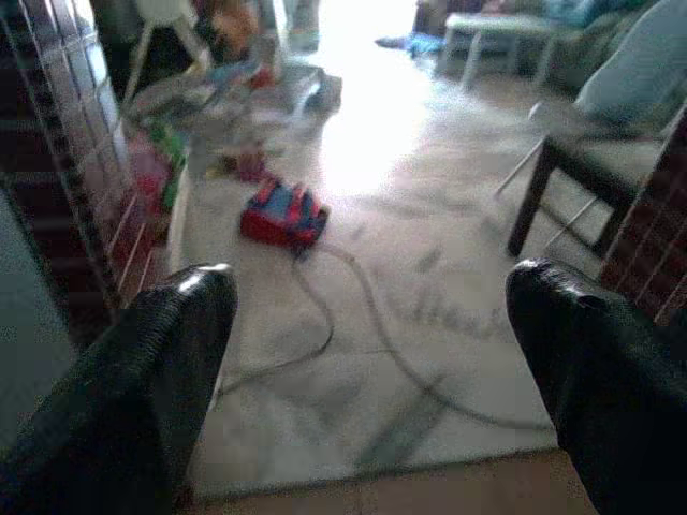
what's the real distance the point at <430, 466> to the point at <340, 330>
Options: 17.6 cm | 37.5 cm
37.5 cm
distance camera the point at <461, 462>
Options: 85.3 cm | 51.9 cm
85.3 cm
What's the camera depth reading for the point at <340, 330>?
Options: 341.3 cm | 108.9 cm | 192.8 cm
108.9 cm
